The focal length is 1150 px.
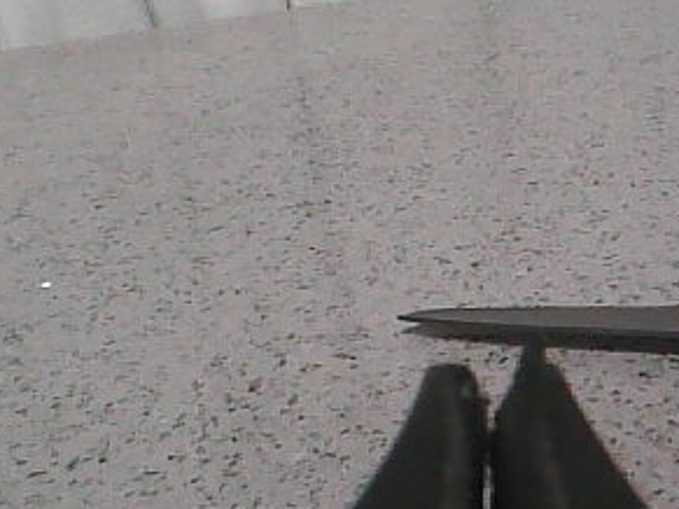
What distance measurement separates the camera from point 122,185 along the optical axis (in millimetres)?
431

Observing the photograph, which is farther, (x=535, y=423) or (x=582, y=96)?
(x=582, y=96)

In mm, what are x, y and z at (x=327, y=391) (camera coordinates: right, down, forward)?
(-2, 33, 288)

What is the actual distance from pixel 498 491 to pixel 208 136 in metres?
0.37

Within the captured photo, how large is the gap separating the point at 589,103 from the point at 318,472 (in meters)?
0.21

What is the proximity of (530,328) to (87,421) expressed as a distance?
111 millimetres

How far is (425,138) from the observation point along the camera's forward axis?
1.361 ft

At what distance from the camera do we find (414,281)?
0.33 metres

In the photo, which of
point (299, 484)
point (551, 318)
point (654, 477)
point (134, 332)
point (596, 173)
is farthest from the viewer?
point (596, 173)

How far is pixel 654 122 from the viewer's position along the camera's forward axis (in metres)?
0.39

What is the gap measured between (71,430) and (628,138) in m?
0.20

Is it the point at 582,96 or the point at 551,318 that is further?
the point at 582,96

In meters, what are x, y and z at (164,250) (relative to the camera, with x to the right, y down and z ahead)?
(-0.054, -0.002, 0.375)

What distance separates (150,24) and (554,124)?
274 mm

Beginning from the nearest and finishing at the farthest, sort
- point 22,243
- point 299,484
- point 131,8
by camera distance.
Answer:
1. point 299,484
2. point 22,243
3. point 131,8

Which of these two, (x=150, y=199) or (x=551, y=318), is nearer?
(x=551, y=318)

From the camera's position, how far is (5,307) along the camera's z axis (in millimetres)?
363

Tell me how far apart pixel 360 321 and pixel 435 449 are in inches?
8.58

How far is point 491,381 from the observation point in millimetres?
108

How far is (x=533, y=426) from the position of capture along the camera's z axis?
3.88 inches

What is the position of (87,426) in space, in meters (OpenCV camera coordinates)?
(-0.060, 0.040, 0.297)

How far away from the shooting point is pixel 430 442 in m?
0.10

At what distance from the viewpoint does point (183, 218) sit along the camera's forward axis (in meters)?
0.39
